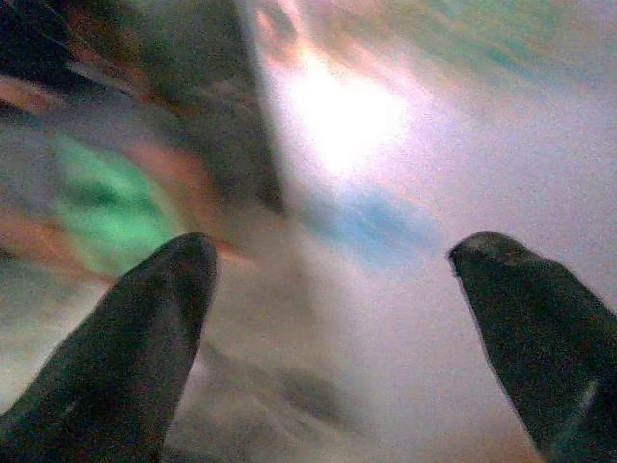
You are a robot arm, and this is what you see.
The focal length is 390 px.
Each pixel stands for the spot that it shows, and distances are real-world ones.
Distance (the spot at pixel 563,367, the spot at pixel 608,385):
0.9 centimetres
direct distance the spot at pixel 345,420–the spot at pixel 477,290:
91.7 centimetres
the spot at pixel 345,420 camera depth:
90.2 centimetres
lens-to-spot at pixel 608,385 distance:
5.6 centimetres
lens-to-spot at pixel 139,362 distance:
6.5 centimetres
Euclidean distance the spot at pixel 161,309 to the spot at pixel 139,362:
1.1 centimetres
